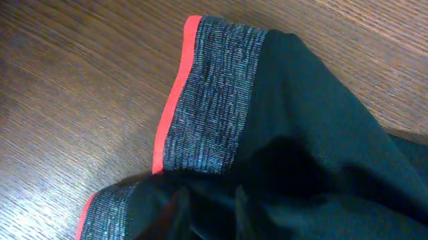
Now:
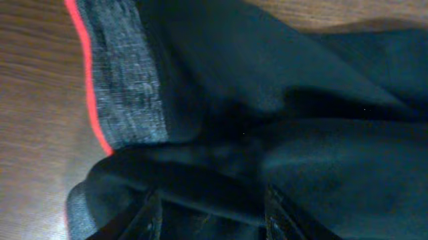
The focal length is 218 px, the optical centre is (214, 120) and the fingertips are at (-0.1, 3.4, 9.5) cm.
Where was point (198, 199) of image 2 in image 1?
out of view
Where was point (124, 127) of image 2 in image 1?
[190, 154]
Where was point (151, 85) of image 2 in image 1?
[235, 127]
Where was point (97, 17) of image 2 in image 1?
[212, 51]
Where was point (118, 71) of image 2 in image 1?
[208, 102]
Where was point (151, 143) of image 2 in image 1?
[206, 176]
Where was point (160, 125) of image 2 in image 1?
[227, 165]
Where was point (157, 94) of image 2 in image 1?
[237, 136]
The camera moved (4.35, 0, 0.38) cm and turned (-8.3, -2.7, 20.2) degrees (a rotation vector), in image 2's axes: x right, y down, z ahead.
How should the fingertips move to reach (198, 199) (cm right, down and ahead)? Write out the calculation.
Same point in image 1: out of view, so can't triangulate
Depth by eye ≈ 11.6 cm
Right of the camera = (x - centre x) · depth / focal length = (198 - 214) · 11.6 / 218 = -0.9 cm
Down from the camera = (y - centre y) · depth / focal length = (199 - 120) · 11.6 / 218 = 4.2 cm
From the fingertips = (right, down, depth) - fingertips = (-0.9, 4.2, 11.6) - (-0.1, 3.4, 9.5) = (-0.8, 0.8, 2.1) cm
If I closed now, would that point be between the fingertips? maybe
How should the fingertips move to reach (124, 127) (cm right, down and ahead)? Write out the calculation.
Same point in image 1: (190, 154)
Lens distortion: small
With the camera's turn undone = (190, 154) rotated by (8.3, 2.7, -20.2) degrees = (208, 127)
Shift in x = 208 - 124 = 84 px
Pixels from centre = 208 - 214 = -6 px
Depth = (focal length · move right - pixels from centre · move ahead) / shift = (218 · 4.35 - (-6) · 0.38) / 84 = (948.3 - (-2.28)) / 84 = 950.58 / 84 = 11.3 cm
Right of the camera = (x - centre x) · depth / focal length = (124 - 214) · 11.3 / 218 = -4.7 cm
Down from the camera = (y - centre y) · depth / focal length = (127 - 120) · 11.3 / 218 = 0.4 cm
From the fingertips = (right, down, depth) - fingertips = (-4.7, 0.4, 11.3) - (-0.1, 3.4, 9.5) = (-4.6, -3.0, 1.8) cm
If I closed now, would that point be between the fingertips? no
